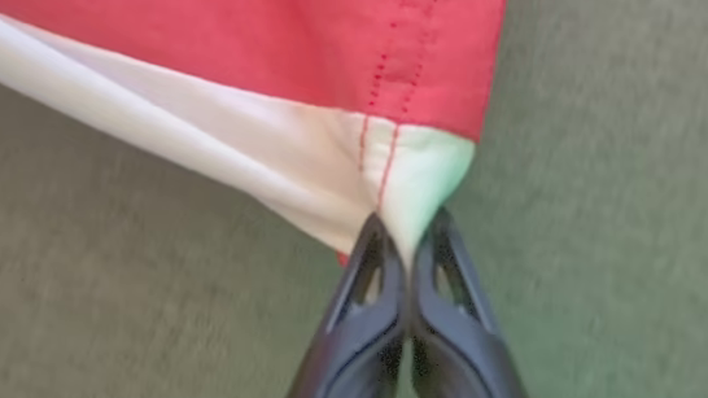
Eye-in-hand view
Q1. How much distance separates the camera from pixel (96, 297)? [m]
A1. Depth: 0.17 meters.

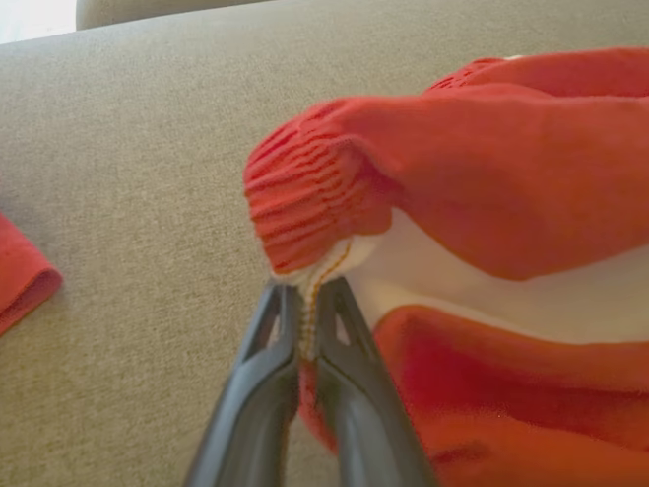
Q2. How much distance separates the camera from the red elastic waistband at (306, 192)? [m]
A2. Depth: 0.10 meters.

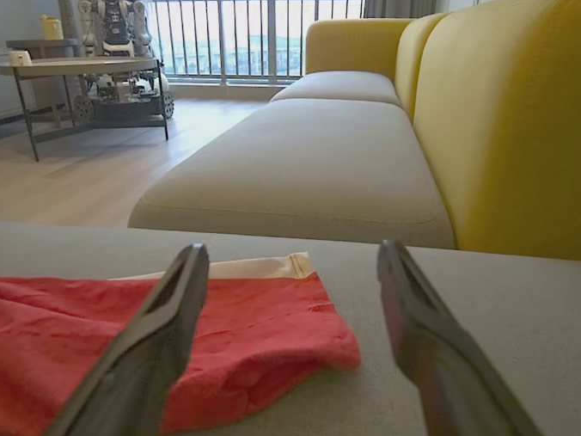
Q3. How much distance separates the camera from the table at (79, 69)? [m]
A3. Depth: 2.12 meters.

